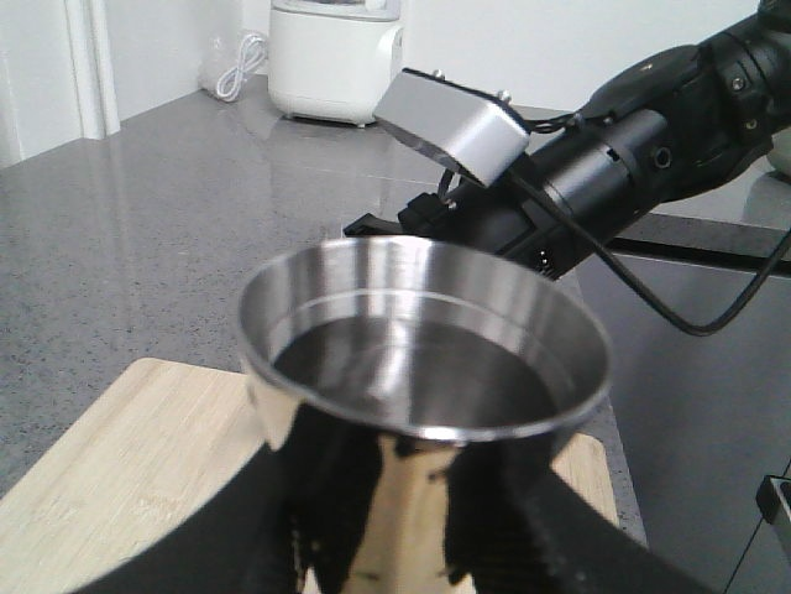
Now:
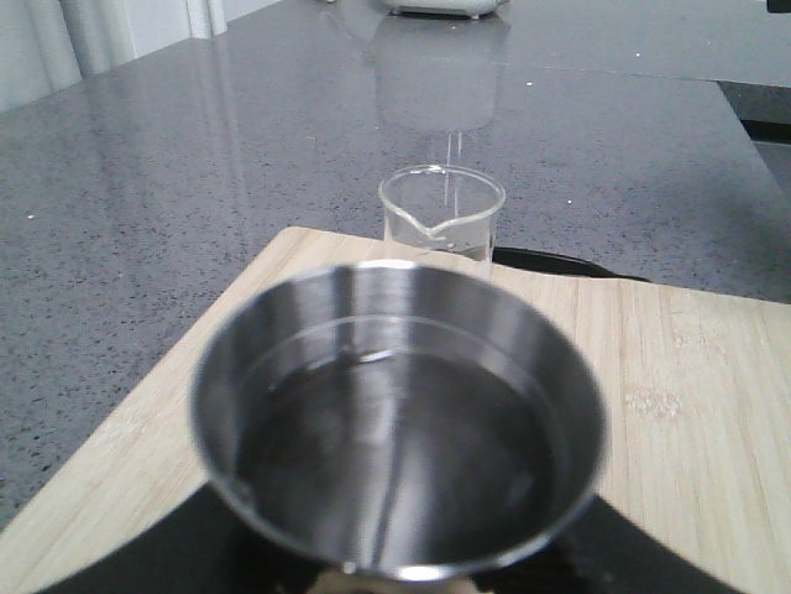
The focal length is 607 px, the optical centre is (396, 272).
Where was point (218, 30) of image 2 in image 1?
[111, 130]
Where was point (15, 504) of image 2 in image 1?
out of view
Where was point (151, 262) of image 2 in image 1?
[5, 393]
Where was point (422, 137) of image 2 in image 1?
hidden
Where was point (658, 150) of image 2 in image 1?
hidden
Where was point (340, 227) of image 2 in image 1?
[196, 351]
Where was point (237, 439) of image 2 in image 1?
on the gripper
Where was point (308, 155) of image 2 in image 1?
[179, 272]
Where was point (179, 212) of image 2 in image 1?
[42, 336]
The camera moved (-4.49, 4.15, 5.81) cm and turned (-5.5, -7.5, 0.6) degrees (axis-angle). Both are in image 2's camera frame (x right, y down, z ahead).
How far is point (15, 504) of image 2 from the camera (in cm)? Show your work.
Same point in image 1: out of view, so can't triangulate
Estimated depth: about 20.4 cm
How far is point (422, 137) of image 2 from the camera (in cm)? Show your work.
Same point in image 1: hidden, so can't triangulate
Estimated depth: about 50.7 cm
